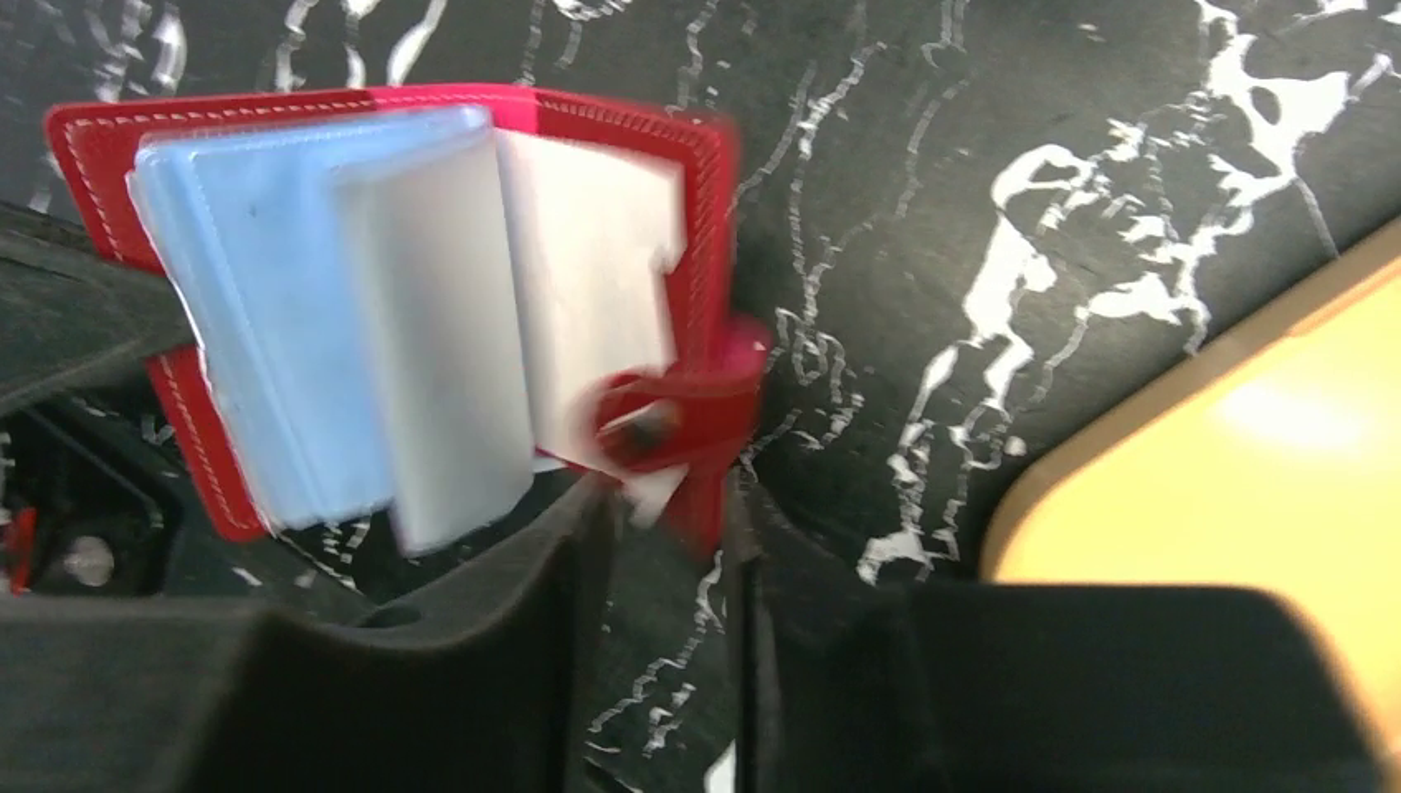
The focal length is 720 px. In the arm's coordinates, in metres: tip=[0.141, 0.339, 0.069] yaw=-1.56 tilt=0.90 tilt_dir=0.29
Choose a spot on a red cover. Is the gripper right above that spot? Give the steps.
Red cover: at (707, 384)
Going straight down, the gripper lands at: (668, 487)
Gap right in the picture ≈ 0.009 m
Gap up in the picture ≈ 0.022 m
Picture right, in the arm's axes = (cos(yaw), sin(yaw)) = (cos(-1.56), sin(-1.56)) = (0.011, -1.000)
Picture up, in the arm's axes = (-sin(yaw), cos(yaw)) = (1.000, 0.011)
Move = gap right · picture right + gap up · picture up = 0.009 · (0.011, -1.000) + 0.022 · (1.000, 0.011) = (0.022, -0.009) m
Target = tip + move = (0.141, 0.339) + (0.022, -0.009) = (0.163, 0.330) m
Distance to move = √(0.022² + (-0.009)²) = 0.024 m
Lined up (within 0.02 m)? 0.024 ≥ 0.02, so no
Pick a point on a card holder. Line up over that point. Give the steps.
Card holder: at (230, 190)
Going straight down, the gripper lands at: (668, 487)
Gap right in the picture ≈ -0.074 m
Gap up in the picture ≈ 0.060 m
Picture right, in the arm's axes = (cos(yaw), sin(yaw)) = (cos(-1.56), sin(-1.56)) = (0.011, -1.000)
Picture up, in the arm's axes = (-sin(yaw), cos(yaw)) = (1.000, 0.011)
Move = gap right · picture right + gap up · picture up = -0.074 · (0.011, -1.000) + 0.060 · (1.000, 0.011) = (0.059, 0.075) m
Target = tip + move = (0.141, 0.339) + (0.059, 0.075) = (0.200, 0.414) m
Distance to move = √(0.059² + 0.075²) = 0.095 m
Lined up to begin with (within 0.02 m)? 0.095 ≥ 0.02, so no
